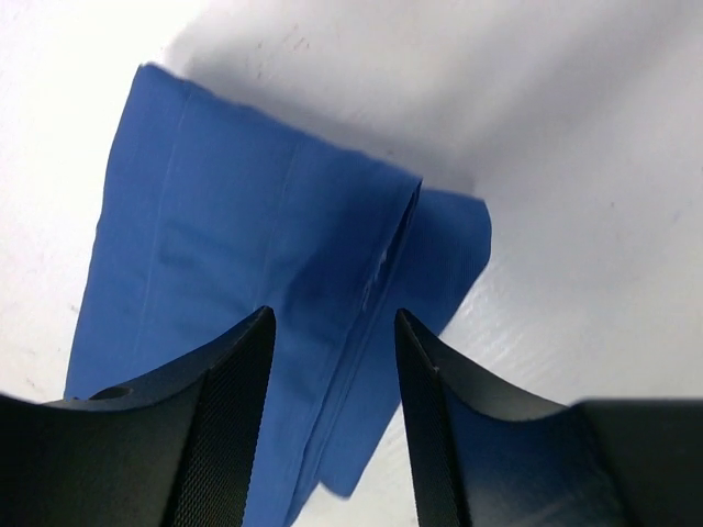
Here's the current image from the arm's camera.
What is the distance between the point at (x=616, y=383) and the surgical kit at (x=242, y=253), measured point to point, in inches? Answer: 7.2
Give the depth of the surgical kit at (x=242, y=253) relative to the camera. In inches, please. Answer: 6.0
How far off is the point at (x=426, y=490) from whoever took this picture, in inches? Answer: 3.5
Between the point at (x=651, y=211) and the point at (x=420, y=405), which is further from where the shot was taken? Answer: point at (x=651, y=211)
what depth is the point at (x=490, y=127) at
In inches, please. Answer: 7.0
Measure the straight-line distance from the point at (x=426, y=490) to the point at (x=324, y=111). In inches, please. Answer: 5.9
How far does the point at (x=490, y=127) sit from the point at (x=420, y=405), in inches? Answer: 5.0
